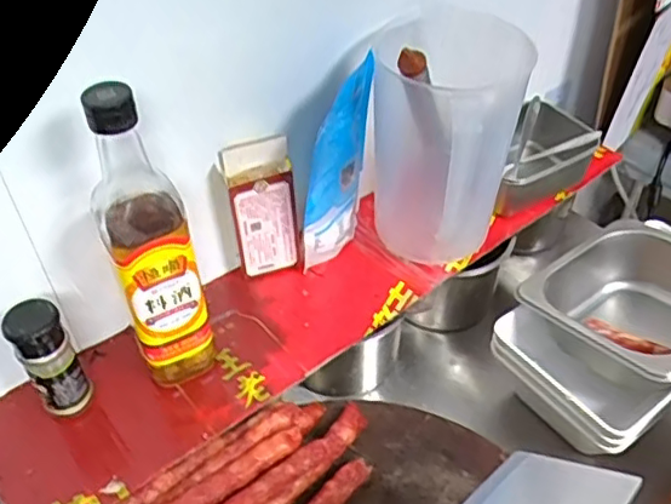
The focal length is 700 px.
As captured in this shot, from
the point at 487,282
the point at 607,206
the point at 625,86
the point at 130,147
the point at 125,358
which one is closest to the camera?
the point at 130,147

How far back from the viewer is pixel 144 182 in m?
0.485

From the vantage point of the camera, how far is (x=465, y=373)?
2.629ft

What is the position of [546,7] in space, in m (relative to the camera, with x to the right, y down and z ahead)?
(0.263, -0.304, 0.865)

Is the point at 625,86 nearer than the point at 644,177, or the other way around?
the point at 625,86

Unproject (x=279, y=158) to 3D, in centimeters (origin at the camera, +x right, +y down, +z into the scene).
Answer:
(-4.9, -8.2, 60.7)

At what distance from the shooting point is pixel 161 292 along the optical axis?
0.511 metres

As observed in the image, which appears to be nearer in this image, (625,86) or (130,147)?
(130,147)

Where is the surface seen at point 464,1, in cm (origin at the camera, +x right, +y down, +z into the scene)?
(18.7, -36.2, 100.5)

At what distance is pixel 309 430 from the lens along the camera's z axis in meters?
0.578

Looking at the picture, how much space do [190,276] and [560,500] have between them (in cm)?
29.7

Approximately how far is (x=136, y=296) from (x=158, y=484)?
150 millimetres

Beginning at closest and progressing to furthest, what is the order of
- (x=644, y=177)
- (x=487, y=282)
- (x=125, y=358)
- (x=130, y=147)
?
(x=130, y=147) < (x=125, y=358) < (x=487, y=282) < (x=644, y=177)

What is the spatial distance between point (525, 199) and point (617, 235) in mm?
98

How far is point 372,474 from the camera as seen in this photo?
555 mm

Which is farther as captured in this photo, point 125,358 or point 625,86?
point 625,86

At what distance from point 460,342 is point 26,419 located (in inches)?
17.73

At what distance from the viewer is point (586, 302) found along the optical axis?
0.730m

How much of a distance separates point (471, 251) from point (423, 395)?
0.162m

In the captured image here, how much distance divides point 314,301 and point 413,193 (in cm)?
13.9

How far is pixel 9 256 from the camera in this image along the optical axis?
0.533 m

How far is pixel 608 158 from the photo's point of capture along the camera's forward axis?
32.41 inches

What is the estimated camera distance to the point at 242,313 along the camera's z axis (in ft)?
2.172
